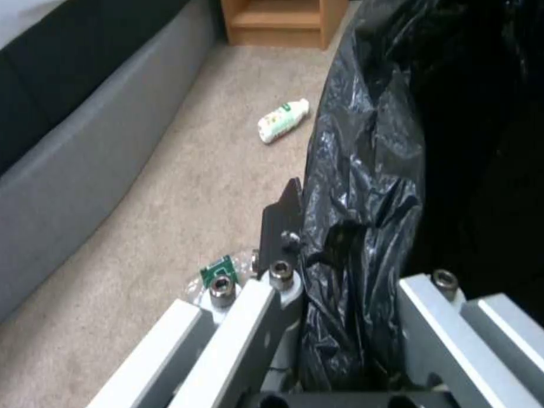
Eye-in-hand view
### what is distance of the surface at (87, 388) to the camera
Use cm. Round it.
About 44 centimetres.

### How far away does the surface at (33, 348) sit from the point where this was shot (cm)? Round it.
Estimated at 50 centimetres.

### please estimate depth for the surface at (28, 341)
Use cm. Round it.
It's 51 centimetres away.

### Find the distance between the surface at (176, 157) and the camera. Use cm. Round it.
The camera is 75 centimetres from the surface at (176, 157).

### I need to know which is nearer the camera, the surface at (274, 19) or the surface at (262, 176).
The surface at (262, 176) is closest.

